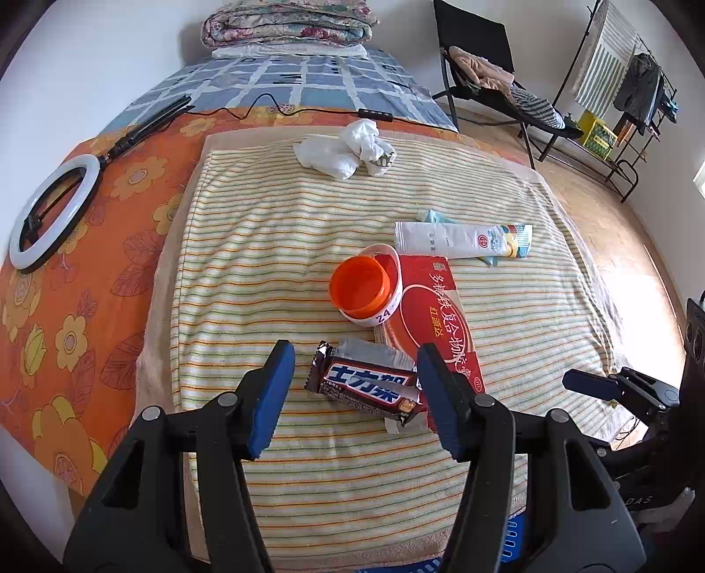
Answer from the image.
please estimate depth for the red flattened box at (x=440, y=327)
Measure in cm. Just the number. 20.7
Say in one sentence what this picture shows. Black robot gripper fingers reach over a bed where several small items lie on a striped cloth.
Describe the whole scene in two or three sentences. A bedroom is seen from behind black gripper fingers, with a wrapped snack bar, a red box, an orange cap, a white tube and crumpled white tissue or plastic on a striped cloth. A ring light lies on the orange floral fabric to the left, and a folded quilt sits at the far end. A black folding chair and a rack with clothes stand against the wall on the right.
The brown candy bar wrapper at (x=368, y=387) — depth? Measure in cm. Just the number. 17.0
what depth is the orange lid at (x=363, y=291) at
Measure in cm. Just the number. 19.7
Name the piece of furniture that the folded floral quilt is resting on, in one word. Bed
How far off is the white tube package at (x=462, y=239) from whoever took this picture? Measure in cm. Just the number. 26.3
